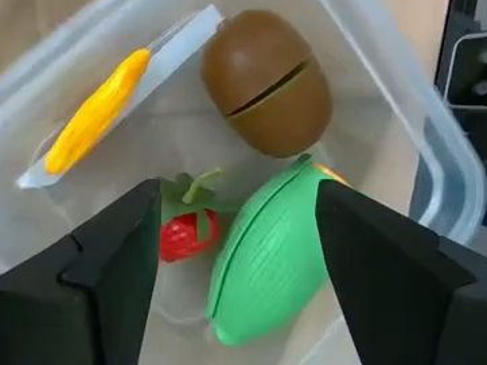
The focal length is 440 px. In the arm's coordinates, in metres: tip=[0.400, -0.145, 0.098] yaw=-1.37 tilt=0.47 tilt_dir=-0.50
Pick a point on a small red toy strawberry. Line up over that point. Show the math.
Small red toy strawberry: pixel (191, 204)
Where the gripper would land: (160, 168)
Gap right in the picture ≈ 0.011 m
Gap up in the picture ≈ -0.015 m
Picture right, in the arm's axes = (cos(yaw), sin(yaw)) = (cos(-1.37), sin(-1.37)) = (0.199, -0.980)
Picture up, in the arm's axes = (-sin(yaw), cos(yaw)) = (0.980, 0.199)
Move = gap right × picture right + gap up × picture up = 0.011 × (0.199, -0.980) + (-0.015) × (0.980, 0.199) = (-0.013, -0.014) m
New position = tip + move = (0.400, -0.145) + (-0.013, -0.014) = (0.387, -0.159) m
Distance to move = √((-0.013)² + (-0.014)²) = 0.019 m
Lined up to begin with (within 0.02 m)? 0.019 < 0.02, so yes
